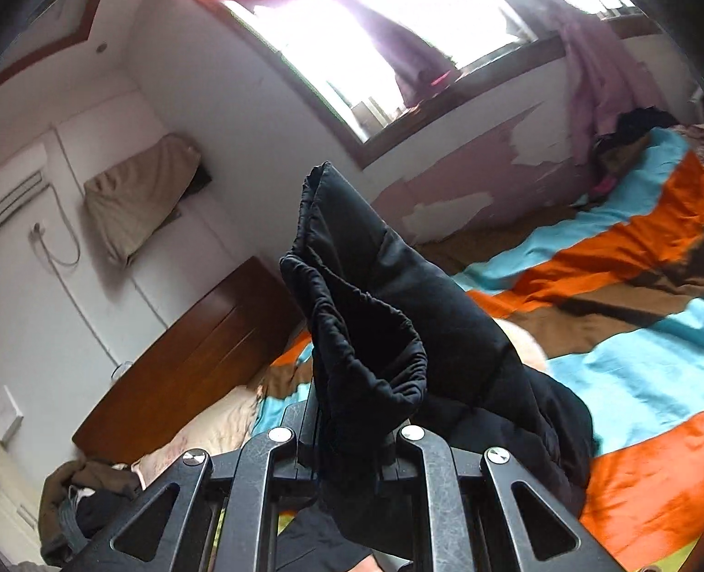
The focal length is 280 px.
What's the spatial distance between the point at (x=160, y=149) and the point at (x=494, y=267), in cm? 180.2 centimetres or so.
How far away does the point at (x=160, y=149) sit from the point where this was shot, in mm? Estimated at 1248 millimetres.
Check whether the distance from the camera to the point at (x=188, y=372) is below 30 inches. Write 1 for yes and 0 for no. 0
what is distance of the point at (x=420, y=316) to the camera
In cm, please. 14.8 centimetres.
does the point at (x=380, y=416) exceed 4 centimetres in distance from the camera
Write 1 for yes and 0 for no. 1
